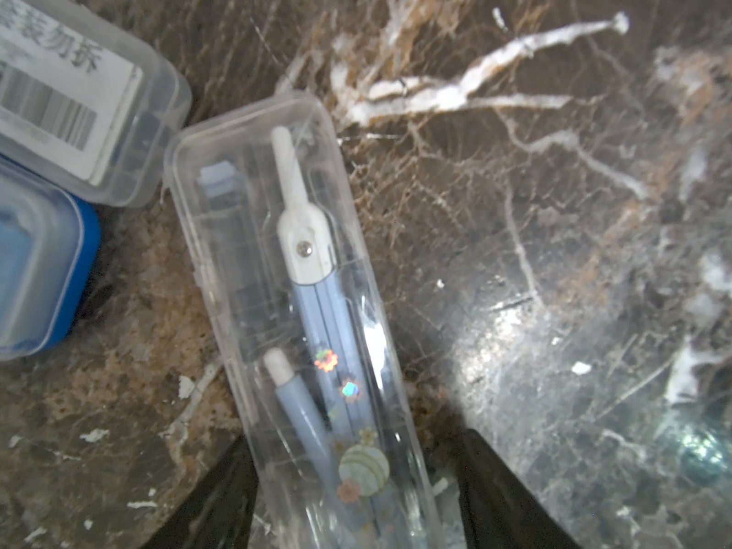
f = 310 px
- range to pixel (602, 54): 3.5 inches
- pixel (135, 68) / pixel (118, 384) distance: 3.5 inches
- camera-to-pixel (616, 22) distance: 3.5 inches
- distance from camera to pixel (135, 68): 2.9 inches
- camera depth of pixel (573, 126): 3.6 inches
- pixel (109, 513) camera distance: 4.0 inches
